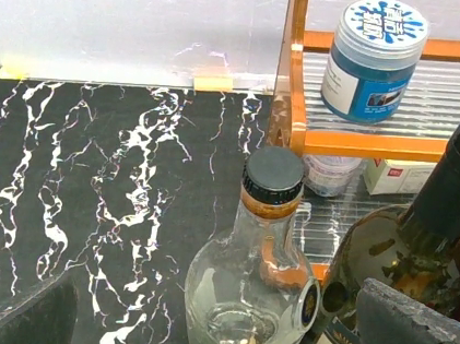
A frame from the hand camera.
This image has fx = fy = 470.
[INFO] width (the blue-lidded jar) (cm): 6.0
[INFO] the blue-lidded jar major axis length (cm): 9.1
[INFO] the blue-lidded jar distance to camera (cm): 32.7
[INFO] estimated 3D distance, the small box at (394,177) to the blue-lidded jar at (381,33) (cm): 18.6
